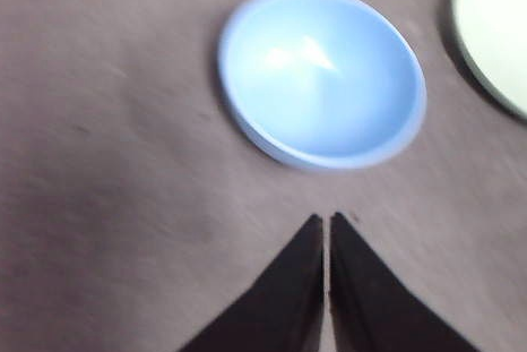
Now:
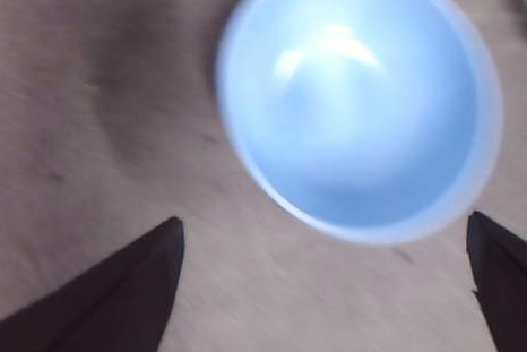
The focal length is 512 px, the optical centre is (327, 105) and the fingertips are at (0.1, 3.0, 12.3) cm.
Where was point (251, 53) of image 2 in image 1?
[247, 43]
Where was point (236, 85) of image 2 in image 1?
[235, 58]
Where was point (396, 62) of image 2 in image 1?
[353, 72]
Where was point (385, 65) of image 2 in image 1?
[344, 74]
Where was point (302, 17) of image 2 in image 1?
[287, 29]
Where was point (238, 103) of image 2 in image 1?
[232, 73]
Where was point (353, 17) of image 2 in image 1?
[325, 37]
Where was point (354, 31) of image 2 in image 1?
[325, 47]
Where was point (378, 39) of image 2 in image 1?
[341, 57]
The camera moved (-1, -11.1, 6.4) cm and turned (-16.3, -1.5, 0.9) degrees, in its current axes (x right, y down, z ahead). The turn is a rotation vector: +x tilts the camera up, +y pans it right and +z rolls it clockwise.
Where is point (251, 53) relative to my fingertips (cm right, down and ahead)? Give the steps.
Same point in image 1: (247, 43)
Lens distortion: small
Corrected for the turn = (247, 43) rotated by (16.3, 1.5, -0.9) degrees = (253, -113)
Parallax in y = -113 - 53 = -166 px
Pixels from centre = -113 - 105 = -218 px
Depth = (focal length * move down - pixels from centre * move ahead) / parallax = (512 * (-11.1) - (-218) * 6.4) / (-166) = (-5683.2 - (-1395.2)) / (-166) = -4288 / (-166) = 25.8 cm
Right of the camera = (x - centre x) * depth / focal length = (251 - 327) * 25.8 / 512 = -3.8 cm
Down from the camera = (y - centre y) * depth / focal length = (53 - 105) * 25.8 / 512 = -2.6 cm
From the fingertips = (right, down, depth) - fingertips = (-3.8, -2.6, 25.8) - (0.1, 3.0, 12.3) = (-3.9, -5.6, 13.5) cm
Would closing now pinch that exact spot? no
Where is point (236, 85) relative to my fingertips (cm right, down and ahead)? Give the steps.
Same point in image 1: (235, 58)
Lens distortion: small
Corrected for the turn = (235, 58) rotated by (16.3, 1.5, -0.9) degrees = (241, -95)
Parallax in y = -95 - 85 = -180 px
Pixels from centre = -95 - 105 = -200 px
Depth = (focal length * move down - pixels from centre * move ahead) / parallax = (512 * (-11.1) - (-200) * 6.4) / (-180) = (-5683.2 - (-1280)) / (-180) = -4403.2 / (-180) = 24.5 cm
Right of the camera = (x - centre x) * depth / focal length = (236 - 327) * 24.5 / 512 = -4.4 cm
Down from the camera = (y - centre y) * depth / focal length = (85 - 105) * 24.5 / 512 = -1.0 cm
From the fingertips = (right, down, depth) - fingertips = (-4.4, -1.0, 24.5) - (0.1, 3.0, 12.3) = (-4.5, -4.0, 12.2) cm
Would closing now pinch that exact spot? no
